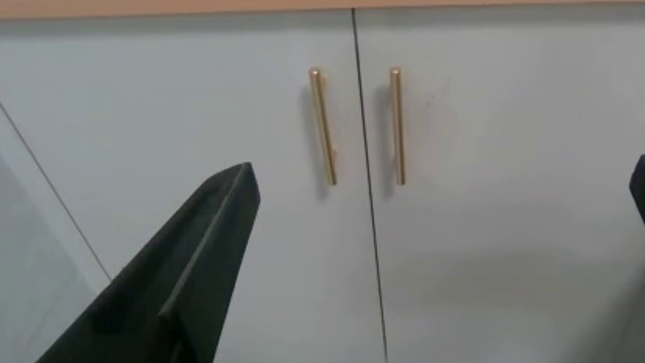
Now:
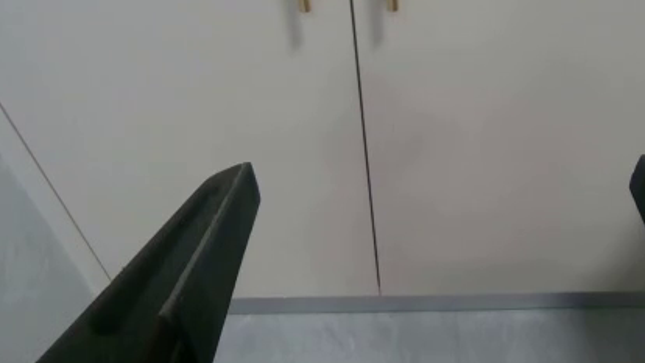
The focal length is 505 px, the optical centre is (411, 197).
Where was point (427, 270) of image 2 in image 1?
[427, 347]
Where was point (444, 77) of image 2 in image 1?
[442, 218]
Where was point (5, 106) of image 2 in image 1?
[86, 240]
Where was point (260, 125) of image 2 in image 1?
[292, 250]
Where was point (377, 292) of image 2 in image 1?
out of view
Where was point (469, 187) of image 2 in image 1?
[462, 290]
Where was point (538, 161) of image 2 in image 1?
[519, 272]
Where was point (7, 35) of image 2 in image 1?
[93, 194]
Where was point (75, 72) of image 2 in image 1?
[145, 218]
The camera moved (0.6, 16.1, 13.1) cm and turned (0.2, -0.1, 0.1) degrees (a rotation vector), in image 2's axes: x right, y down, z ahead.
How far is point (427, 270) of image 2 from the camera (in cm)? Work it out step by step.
Same point in image 1: (427, 347)
Lens distortion: small
Corrected for the turn = (427, 347) rotated by (-0.2, 0.1, -0.1) degrees = (428, 349)
Shift in y = 349 − 270 = 79 px
Pixels from centre = 349 − 197 = 152 px
Depth = (focal length × move down − pixels from centre × move ahead) / shift = (505 × 16.1 − 152 × 13.1) / 79 = (8130.5 − 1991.2) / 79 = 6139.3 / 79 = 77.7 cm
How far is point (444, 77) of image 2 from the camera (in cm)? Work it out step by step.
Same point in image 1: (442, 218)
Lens distortion: small
Corrected for the turn = (442, 218) rotated by (-0.2, 0.1, -0.1) degrees = (443, 220)
Shift in y = 220 − 77 = 143 px
Pixels from centre = 220 − 197 = 23 px
Depth = (focal length × move down − pixels from centre × move ahead) / shift = (505 × 16.1 − 23 × 13.1) / 143 = (8130.5 − 301.3) / 143 = 7829.2 / 143 = 54.7 cm
